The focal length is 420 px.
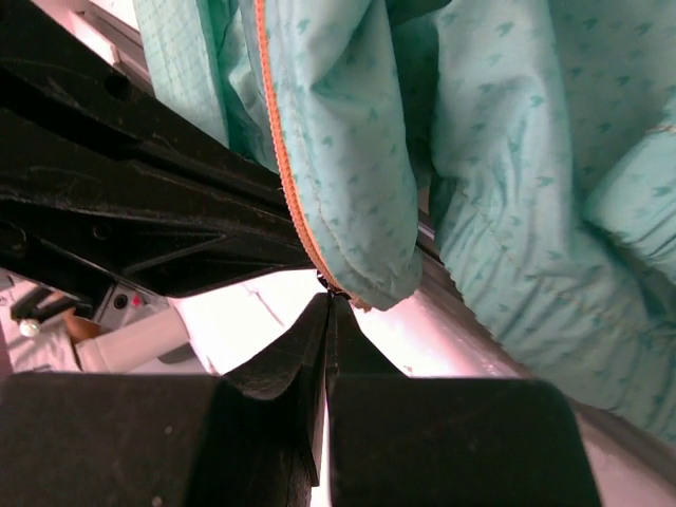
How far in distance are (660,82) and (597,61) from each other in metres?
0.013

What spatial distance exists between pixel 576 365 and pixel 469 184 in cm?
5.9

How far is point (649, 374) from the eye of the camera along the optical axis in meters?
0.106

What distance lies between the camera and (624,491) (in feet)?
0.404

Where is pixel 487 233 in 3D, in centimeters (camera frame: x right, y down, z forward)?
(4.0, -0.5, 11.8)

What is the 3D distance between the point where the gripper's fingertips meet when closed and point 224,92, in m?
0.128

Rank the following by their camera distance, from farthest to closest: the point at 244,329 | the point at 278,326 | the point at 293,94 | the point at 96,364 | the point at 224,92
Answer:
the point at 96,364 > the point at 244,329 > the point at 278,326 > the point at 224,92 > the point at 293,94

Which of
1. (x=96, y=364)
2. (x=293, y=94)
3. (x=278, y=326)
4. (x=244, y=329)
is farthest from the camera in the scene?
(x=96, y=364)

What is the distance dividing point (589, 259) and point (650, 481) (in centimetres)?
7.0

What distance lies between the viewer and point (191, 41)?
0.206m

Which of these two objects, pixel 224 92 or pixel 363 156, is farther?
pixel 224 92

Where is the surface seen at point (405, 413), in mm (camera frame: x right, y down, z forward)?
(4, 13, 32)

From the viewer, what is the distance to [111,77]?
11.5 centimetres

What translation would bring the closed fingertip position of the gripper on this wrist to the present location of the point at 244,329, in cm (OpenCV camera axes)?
(-10.6, 6.7, 30.3)

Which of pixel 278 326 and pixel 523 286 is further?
pixel 278 326

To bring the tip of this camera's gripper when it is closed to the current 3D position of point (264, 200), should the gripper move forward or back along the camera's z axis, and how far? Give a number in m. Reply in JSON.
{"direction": "back", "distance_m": 0.026}

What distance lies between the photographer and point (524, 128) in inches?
3.82

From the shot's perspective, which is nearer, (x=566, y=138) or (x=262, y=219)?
(x=566, y=138)

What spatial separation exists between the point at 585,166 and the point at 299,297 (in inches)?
8.35

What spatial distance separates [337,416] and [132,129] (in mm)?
111

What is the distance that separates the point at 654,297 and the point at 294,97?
9.6cm

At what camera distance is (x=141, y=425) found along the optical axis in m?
0.031

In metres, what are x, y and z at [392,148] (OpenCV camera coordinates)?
(0.011, -0.025, 0.102)

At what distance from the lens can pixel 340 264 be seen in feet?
0.381

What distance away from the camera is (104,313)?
150mm

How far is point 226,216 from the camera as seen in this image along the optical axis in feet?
0.387

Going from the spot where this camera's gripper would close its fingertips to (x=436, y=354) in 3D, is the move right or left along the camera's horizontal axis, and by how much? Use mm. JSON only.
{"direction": "right", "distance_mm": 44}
